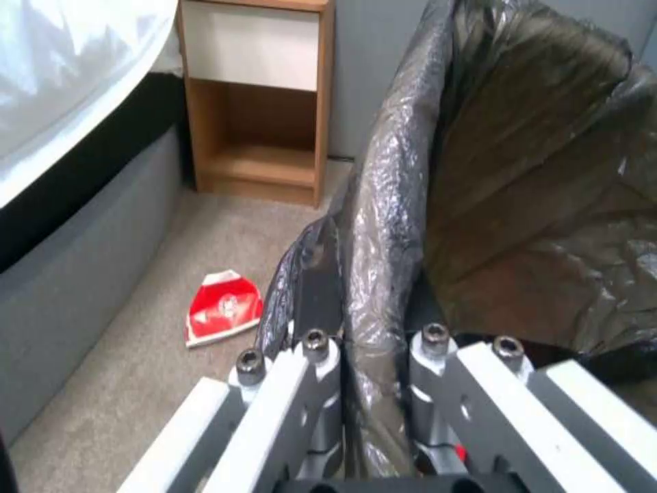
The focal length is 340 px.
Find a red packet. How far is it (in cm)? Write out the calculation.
Location: (226, 305)
Edge pixels: (187, 315), (258, 293)
Span in pixels = √((258 - 187)² + (315 - 293)²) = 74 px
Physical span ≈ 14.6 cm
Distance = focal length × physical span / span in pixels = 340 × 14.6 / 74 = 67.1 cm
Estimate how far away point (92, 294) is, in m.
0.580
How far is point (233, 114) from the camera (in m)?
1.257
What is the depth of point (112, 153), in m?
0.645
